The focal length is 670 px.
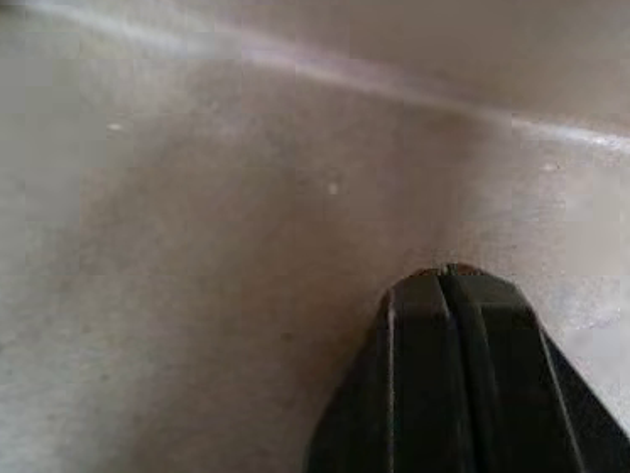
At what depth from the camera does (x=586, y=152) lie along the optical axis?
4.22 inches

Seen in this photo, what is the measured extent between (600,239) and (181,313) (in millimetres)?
64

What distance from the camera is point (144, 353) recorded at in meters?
0.089

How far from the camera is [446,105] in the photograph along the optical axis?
4.32 inches

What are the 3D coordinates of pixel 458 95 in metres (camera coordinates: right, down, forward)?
(0.024, -0.023, 0.109)

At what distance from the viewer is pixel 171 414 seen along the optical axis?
0.085 metres

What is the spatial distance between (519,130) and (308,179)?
3.6 cm

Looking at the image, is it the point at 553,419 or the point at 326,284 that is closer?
the point at 553,419

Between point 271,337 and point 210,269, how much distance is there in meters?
0.013

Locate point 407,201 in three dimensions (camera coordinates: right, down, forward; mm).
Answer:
(14, -5, 102)

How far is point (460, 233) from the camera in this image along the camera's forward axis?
0.100m

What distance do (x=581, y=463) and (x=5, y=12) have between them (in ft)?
0.349

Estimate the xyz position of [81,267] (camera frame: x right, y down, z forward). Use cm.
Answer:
(-3.1, 0.4, 9.4)

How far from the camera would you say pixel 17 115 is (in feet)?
0.339

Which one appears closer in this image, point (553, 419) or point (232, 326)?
point (553, 419)

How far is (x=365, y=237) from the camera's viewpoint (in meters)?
0.099

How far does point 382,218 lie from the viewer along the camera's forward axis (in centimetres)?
10.1

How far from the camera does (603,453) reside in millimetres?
60

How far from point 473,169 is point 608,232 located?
24 mm
